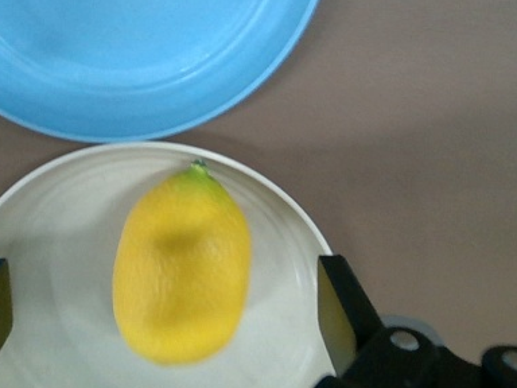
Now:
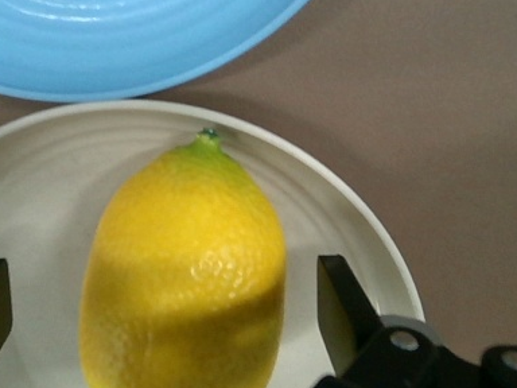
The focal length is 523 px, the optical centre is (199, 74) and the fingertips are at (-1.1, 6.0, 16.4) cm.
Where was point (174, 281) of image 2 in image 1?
[177, 263]
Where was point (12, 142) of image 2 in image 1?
[63, 168]
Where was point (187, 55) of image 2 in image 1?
[186, 111]
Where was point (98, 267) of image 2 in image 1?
[127, 254]
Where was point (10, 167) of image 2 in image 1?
[57, 184]
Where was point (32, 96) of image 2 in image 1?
[77, 138]
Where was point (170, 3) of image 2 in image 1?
[174, 72]
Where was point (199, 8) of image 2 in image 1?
[195, 77]
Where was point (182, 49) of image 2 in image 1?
[183, 106]
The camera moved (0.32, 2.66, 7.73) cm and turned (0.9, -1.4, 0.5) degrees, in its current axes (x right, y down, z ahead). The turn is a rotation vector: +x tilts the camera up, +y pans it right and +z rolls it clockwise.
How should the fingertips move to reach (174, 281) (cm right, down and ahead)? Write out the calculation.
In image 1: (177, 263)
Lens distortion: small
Without the rotation = (177, 263) rotated by (-0.9, 1.4, -0.5) degrees = (191, 272)
Parallax in x = 191 - 174 = 17 px
Pixels from centre = 191 - 199 = -8 px
Depth = (focal length × move right - pixels from centre × move ahead) / parallax = (523 × 0.32 - (-8) × 7.73) / 17 = (167.36 - (-61.84)) / 17 = 229.2 / 17 = 13.5 cm
Right of the camera = (x - centre x) × depth / focal length = (174 - 199) × 13.5 / 523 = -0.6 cm
Down from the camera = (y - centre y) × depth / focal length = (281 - 74) × 13.5 / 523 = 5.3 cm
From the fingertips = (right, down, depth) - fingertips = (-0.6, 5.3, 13.5) - (-1.1, 6.0, 16.4) = (0.5, -0.7, -2.9) cm
Between the fingers? maybe
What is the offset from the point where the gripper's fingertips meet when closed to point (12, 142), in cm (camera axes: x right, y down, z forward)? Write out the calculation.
In image 1: (63, 168)
Lens distortion: small
Without the rotation = (63, 168) rotated by (-0.9, 1.4, -0.5) degrees = (77, 177)
Parallax in x = 77 - 12 = 65 px
Pixels from centre = 77 - 199 = -122 px
Depth = (focal length × move right - pixels from centre × move ahead) / parallax = (523 × 0.32 - (-122) × 7.73) / 65 = (167.36 - (-943.06)) / 65 = 1110.42 / 65 = 17.1 cm
Right of the camera = (x - centre x) × depth / focal length = (12 - 199) × 17.1 / 523 = -6.1 cm
Down from the camera = (y - centre y) × depth / focal length = (142 - 74) × 17.1 / 523 = 2.2 cm
From the fingertips = (right, down, depth) - fingertips = (-6.1, 2.2, 17.1) - (-1.1, 6.0, 16.4) = (-5.0, -3.8, 0.7) cm
Between the fingers? no
